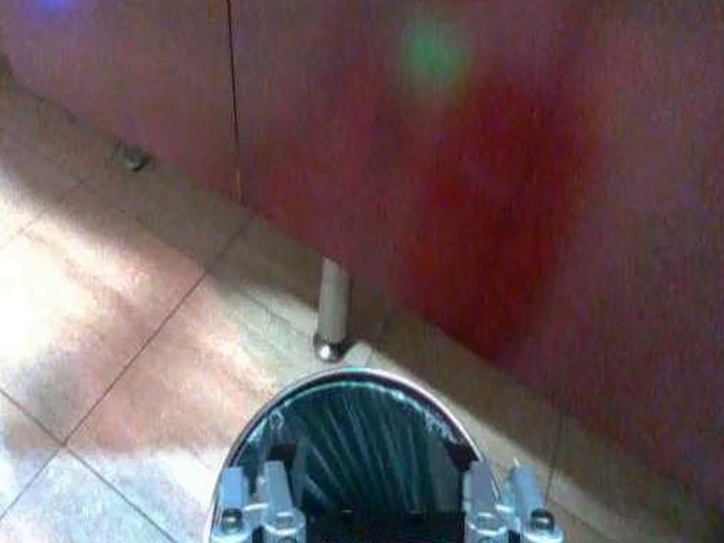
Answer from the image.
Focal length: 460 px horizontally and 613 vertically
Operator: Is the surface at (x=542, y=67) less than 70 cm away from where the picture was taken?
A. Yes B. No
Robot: A
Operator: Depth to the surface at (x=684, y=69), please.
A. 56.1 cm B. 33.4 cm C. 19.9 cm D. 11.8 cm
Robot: B
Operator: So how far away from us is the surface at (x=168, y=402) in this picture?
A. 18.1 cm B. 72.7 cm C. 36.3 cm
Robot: B
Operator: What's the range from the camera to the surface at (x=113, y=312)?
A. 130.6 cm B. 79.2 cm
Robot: B
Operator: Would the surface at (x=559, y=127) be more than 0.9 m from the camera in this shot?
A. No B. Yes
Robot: A
